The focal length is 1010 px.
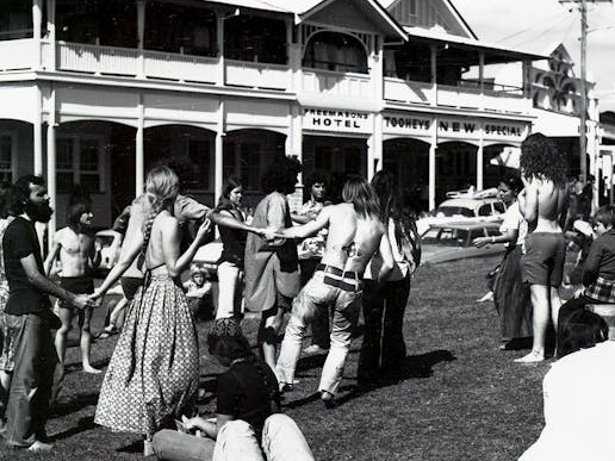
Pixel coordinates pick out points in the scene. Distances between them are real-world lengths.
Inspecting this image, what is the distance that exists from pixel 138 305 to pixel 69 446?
1006 mm

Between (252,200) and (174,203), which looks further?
(252,200)

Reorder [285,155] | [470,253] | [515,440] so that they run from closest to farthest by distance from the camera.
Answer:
1. [515,440]
2. [285,155]
3. [470,253]

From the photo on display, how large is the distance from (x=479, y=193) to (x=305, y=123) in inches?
69.5

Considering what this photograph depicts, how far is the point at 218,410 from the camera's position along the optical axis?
16.6 feet

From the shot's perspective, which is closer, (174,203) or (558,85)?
(174,203)

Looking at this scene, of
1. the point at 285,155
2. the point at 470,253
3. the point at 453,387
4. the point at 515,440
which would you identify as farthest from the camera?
the point at 470,253

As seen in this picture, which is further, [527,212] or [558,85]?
[558,85]

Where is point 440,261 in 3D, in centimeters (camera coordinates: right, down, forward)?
(148, 35, 1117)

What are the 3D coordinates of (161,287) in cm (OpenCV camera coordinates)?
(-86, 34, 597)

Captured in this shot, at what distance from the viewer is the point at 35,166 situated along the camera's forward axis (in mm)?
7444

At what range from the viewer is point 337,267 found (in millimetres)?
6680

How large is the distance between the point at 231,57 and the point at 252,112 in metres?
0.61

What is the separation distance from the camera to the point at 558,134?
8707 mm

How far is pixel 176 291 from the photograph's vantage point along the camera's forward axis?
19.7ft

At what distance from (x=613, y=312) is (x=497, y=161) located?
2139mm

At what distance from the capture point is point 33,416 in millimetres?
6138

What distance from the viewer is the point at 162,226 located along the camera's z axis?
19.4ft

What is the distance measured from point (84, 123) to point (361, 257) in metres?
2.58

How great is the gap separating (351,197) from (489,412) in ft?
5.61

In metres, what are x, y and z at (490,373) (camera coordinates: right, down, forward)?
(1.33, 1.04, 7.25)

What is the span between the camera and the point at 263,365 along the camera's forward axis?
5204 mm

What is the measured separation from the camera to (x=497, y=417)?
19.9 ft
